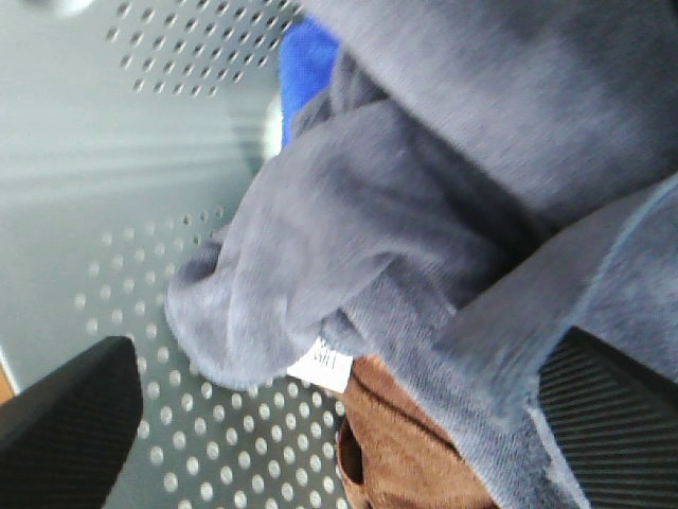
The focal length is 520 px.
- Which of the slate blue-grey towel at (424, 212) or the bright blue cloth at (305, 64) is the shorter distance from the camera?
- The slate blue-grey towel is in front.
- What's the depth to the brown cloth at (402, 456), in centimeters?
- It's 22.0 centimeters away.
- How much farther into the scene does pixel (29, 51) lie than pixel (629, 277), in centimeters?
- 4.6 centimeters farther.
